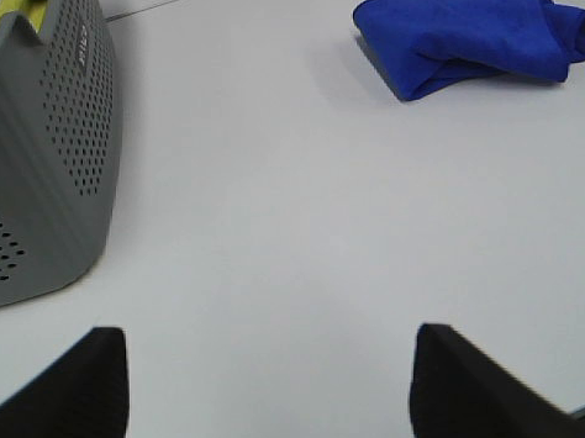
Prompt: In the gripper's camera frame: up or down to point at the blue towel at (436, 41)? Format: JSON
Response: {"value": "up"}

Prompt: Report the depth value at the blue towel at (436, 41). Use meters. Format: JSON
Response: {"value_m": 0.504}

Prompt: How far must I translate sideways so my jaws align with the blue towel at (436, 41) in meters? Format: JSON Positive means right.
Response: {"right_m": 0.145}

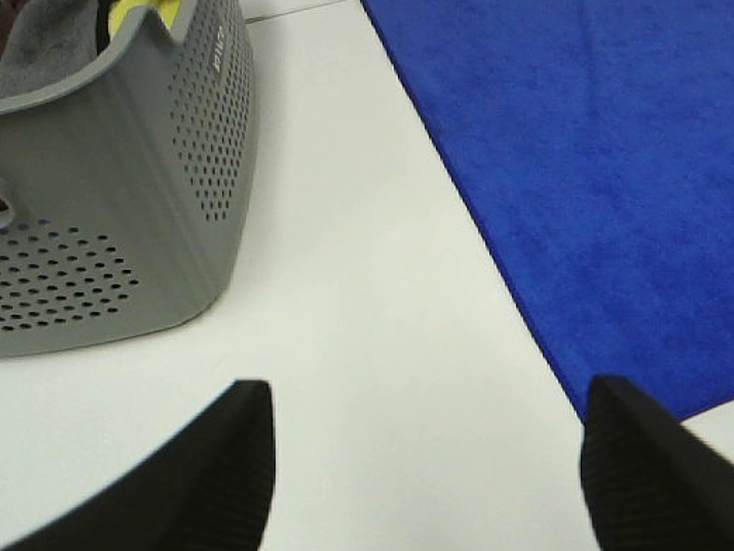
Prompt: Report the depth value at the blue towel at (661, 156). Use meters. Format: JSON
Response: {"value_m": 0.515}

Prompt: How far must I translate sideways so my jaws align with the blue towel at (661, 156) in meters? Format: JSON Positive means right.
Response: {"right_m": 0.180}

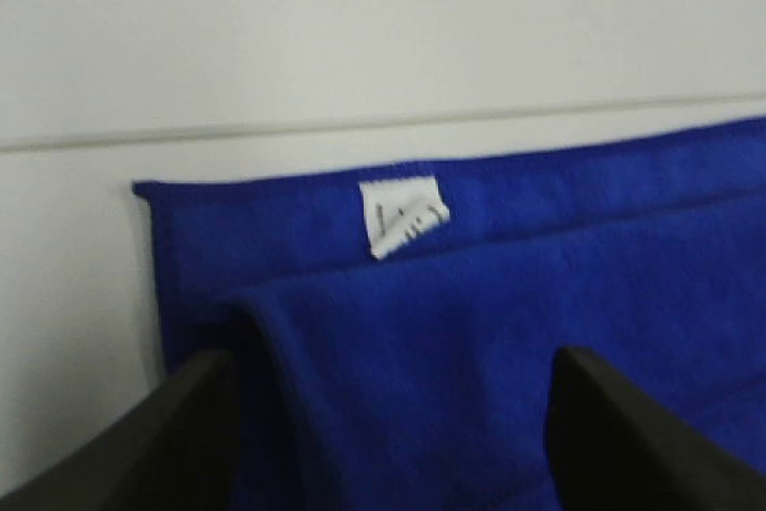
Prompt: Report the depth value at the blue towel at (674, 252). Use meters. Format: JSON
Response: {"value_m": 0.221}

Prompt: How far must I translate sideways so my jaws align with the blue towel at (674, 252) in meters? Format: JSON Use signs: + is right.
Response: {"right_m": 0.093}

